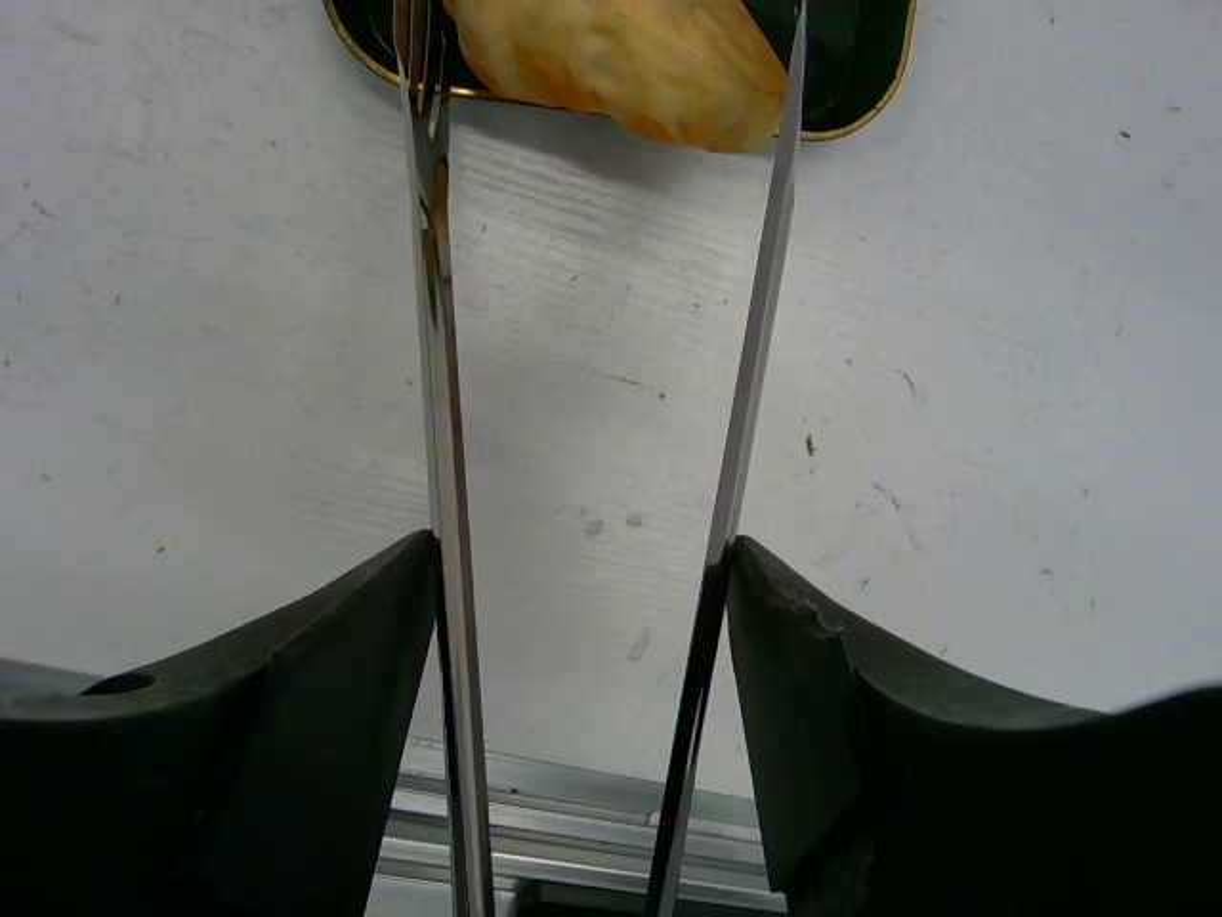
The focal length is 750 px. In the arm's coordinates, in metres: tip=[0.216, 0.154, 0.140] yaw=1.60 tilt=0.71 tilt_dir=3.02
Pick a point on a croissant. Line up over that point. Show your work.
Croissant: pixel (684, 71)
Spot straight below the gripper: (549, 450)
Gap right in the picture ≈ 0.031 m
Gap up in the picture ≈ 0.109 m
Picture right, in the arm's axes = (cos(yaw), sin(yaw)) = (cos(1.60), sin(1.60)) = (-0.029, 1.000)
Picture up, in the arm's axes = (-sin(yaw), cos(yaw)) = (-1.000, -0.029)
Move = gap right · picture right + gap up · picture up = 0.031 · (-0.029, 1.000) + 0.109 · (-1.000, -0.029) = (-0.110, 0.028) m
Target = tip + move = (0.216, 0.154) + (-0.110, 0.028) = (0.106, 0.182) m
Distance to move = √((-0.110)² + 0.028²) = 0.114 m
Lined up to begin with (within 0.02 m)? 0.114 ≥ 0.02, so no
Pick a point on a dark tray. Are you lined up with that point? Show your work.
Dark tray: pixel (860, 37)
Spot straight below the gripper: (549, 450)
Gap right in the picture ≈ 0.105 m
Gap up in the picture ≈ 0.143 m
Picture right, in the arm's axes = (cos(yaw), sin(yaw)) = (cos(1.60), sin(1.60)) = (-0.029, 1.000)
Picture up, in the arm's axes = (-sin(yaw), cos(yaw)) = (-1.000, -0.029)
Move = gap right · picture right + gap up · picture up = 0.105 · (-0.029, 1.000) + 0.143 · (-1.000, -0.029) = (-0.146, 0.101) m
Target = tip + move = (0.216, 0.154) + (-0.146, 0.101) = (0.070, 0.255) m
Distance to move = √((-0.146)² + 0.101²) = 0.178 m
Lined up (within 0.02 m)? 0.178 ≥ 0.02, so no
